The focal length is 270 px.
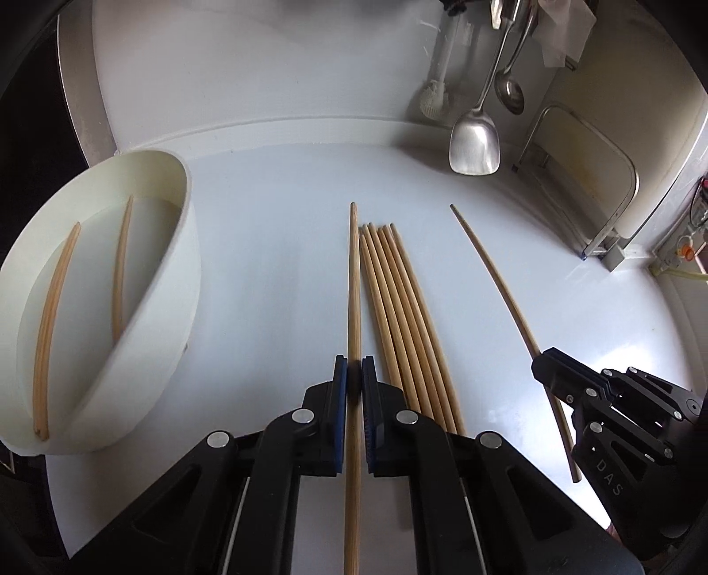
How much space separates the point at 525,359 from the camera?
0.656ft

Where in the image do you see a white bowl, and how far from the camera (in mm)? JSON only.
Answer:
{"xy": [177, 248], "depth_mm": 123}

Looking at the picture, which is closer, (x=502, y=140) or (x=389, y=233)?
(x=389, y=233)

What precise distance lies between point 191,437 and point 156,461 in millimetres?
37

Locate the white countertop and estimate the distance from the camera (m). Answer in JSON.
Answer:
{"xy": [275, 266], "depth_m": 0.222}

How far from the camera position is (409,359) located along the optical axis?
18.7cm

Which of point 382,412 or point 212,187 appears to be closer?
point 382,412

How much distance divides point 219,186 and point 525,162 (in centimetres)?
50.2

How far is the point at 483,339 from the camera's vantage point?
207 millimetres

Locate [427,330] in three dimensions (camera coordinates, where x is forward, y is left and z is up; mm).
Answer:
(202, -56, -27)

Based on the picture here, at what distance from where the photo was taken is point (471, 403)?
0.176 metres

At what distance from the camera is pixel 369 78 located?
0.282m

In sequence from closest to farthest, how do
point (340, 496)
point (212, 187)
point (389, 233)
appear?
point (340, 496), point (389, 233), point (212, 187)

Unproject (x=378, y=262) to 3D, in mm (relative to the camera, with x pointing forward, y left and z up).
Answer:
(230, -20, 28)

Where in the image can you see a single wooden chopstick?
[353, 283]

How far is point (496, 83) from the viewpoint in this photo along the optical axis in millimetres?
243

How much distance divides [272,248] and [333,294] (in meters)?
0.072

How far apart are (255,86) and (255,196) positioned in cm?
16.7

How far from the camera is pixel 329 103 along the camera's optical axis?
1.010 ft

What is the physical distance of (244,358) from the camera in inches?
6.94
